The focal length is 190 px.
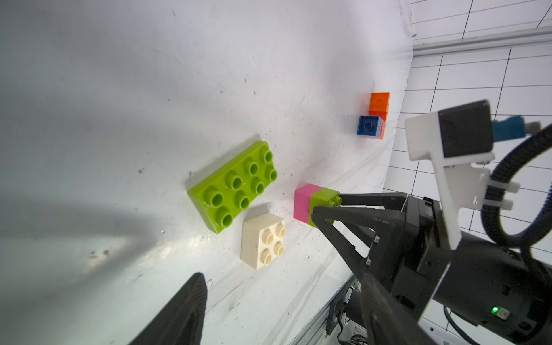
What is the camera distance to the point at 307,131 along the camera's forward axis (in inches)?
8.23

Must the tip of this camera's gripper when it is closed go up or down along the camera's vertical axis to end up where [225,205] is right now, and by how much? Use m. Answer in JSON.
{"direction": "up", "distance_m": 0.031}

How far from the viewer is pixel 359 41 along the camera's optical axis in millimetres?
278

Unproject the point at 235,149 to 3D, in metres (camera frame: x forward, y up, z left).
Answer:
(0.135, 0.016, 0.035)

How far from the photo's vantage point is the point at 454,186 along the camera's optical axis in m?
0.135

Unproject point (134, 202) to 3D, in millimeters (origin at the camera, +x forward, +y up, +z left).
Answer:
(92, -13, 72)

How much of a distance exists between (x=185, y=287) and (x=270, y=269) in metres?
0.130

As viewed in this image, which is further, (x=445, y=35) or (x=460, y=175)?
(x=445, y=35)

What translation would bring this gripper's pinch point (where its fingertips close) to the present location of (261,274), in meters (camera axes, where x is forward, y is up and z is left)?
(0.093, -0.042, 0.023)

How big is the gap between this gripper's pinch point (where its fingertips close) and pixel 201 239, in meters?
0.064

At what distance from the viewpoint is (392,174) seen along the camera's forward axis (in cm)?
72.9

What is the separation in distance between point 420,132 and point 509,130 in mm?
48

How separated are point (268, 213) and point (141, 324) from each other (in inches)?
4.15

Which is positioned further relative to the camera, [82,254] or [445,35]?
[445,35]

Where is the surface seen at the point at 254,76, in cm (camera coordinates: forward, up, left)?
(13.5, 6.3, 2.2)

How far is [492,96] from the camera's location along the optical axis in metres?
0.600

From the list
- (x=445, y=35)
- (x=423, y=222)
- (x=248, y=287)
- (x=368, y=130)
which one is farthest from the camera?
(x=445, y=35)

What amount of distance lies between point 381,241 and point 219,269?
12.3 centimetres

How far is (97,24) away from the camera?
7.1 centimetres

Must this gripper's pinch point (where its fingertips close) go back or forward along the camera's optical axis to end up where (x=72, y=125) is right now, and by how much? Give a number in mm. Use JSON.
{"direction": "back", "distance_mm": 24}

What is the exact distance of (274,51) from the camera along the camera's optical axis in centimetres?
14.6

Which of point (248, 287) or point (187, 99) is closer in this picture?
point (187, 99)

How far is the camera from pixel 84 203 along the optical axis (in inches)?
3.06

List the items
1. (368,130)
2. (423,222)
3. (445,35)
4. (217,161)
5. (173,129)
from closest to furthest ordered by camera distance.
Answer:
(173,129), (217,161), (423,222), (368,130), (445,35)

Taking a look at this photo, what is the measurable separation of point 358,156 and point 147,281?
0.367 m

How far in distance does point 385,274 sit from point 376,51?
0.359 m

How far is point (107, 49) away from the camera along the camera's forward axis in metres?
0.075
